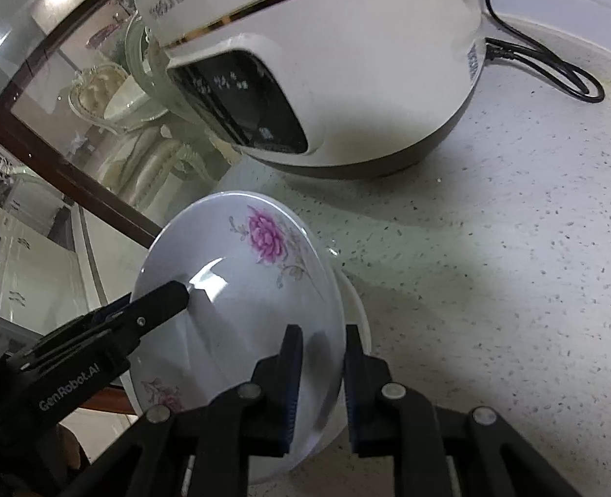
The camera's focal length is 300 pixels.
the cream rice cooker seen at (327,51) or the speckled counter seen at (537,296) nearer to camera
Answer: The cream rice cooker
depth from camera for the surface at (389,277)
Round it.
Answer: Approximately 0.18 m
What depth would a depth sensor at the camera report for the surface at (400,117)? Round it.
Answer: Approximately 0.15 m
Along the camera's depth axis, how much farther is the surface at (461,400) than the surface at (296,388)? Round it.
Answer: Approximately 0.04 m
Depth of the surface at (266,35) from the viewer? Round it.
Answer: Approximately 0.10 m
